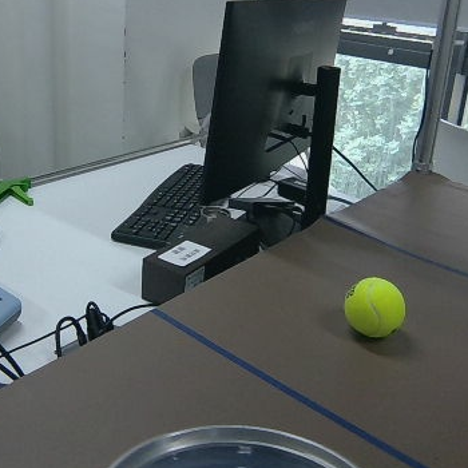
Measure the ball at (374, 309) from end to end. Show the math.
Actual size ≈ 6.7 cm
Edges: (374, 277), (374, 337)
Size in pixels = 337 - 277 = 60 px
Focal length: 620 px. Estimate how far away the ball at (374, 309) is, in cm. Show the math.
Distance from the camera = focal length * actual size / size in pixels = 620 * 6.7 / 60 = 69.2 cm
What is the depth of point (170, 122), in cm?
258.0
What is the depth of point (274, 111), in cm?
110.1
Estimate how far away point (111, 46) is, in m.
2.31
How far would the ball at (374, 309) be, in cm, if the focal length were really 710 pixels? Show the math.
Distance from the camera = focal length * actual size / size in pixels = 710 * 6.7 / 60 = 79.3 cm
